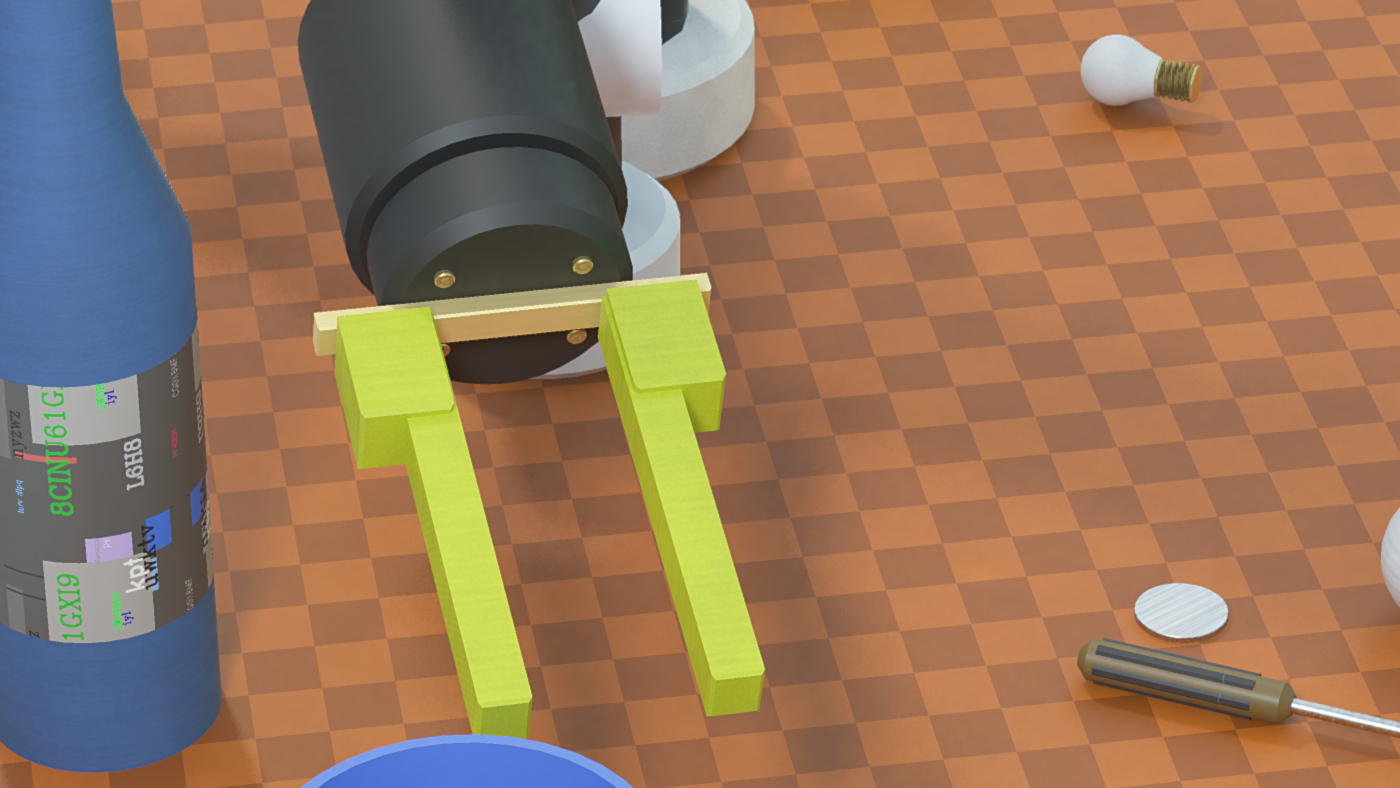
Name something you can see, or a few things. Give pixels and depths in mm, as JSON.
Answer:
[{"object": "bulb", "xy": [1135, 73], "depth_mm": 1606}, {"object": "screwdriver", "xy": [1209, 686], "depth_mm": 1350}]

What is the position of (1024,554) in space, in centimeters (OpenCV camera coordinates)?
(8.6, 4.3, 141.6)

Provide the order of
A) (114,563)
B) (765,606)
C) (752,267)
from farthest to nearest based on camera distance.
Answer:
(752,267), (765,606), (114,563)

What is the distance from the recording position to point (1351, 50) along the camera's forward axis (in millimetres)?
1648

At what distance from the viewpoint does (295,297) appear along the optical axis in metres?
1.528

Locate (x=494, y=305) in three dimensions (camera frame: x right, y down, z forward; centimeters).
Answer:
(-5.0, -2.1, 128.3)

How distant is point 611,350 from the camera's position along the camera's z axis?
50.41 inches

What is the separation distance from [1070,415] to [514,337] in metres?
0.230

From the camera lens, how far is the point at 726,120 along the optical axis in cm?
158.5

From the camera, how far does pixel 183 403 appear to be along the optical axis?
129.7cm

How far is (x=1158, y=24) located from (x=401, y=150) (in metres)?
0.437

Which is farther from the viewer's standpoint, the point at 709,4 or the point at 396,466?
the point at 709,4

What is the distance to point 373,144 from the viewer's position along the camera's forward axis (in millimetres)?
1294

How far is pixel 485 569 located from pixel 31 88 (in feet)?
0.516

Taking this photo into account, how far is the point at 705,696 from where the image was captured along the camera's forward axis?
3.983 feet

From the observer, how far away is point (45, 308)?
1.263 meters

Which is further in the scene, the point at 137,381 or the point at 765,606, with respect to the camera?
the point at 765,606

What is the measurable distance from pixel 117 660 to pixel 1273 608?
30.5 cm
